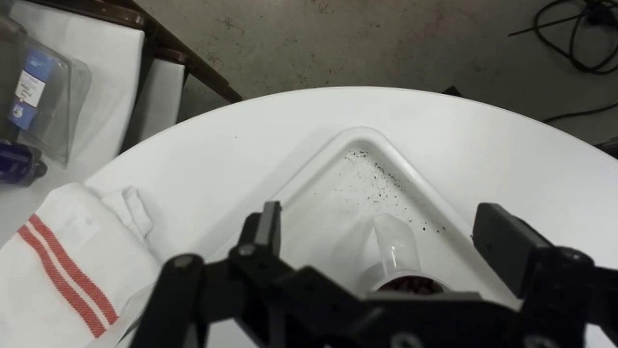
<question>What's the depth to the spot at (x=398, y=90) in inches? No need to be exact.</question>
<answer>15 inches</answer>
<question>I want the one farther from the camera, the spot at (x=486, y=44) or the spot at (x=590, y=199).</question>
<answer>the spot at (x=486, y=44)</answer>
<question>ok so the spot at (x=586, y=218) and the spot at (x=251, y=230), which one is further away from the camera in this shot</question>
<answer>the spot at (x=586, y=218)</answer>
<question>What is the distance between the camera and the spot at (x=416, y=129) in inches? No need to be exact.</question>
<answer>14 inches</answer>
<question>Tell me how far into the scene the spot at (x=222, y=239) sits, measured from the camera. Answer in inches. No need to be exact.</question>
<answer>15 inches</answer>
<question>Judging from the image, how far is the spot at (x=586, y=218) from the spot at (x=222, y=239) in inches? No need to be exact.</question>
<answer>14 inches</answer>
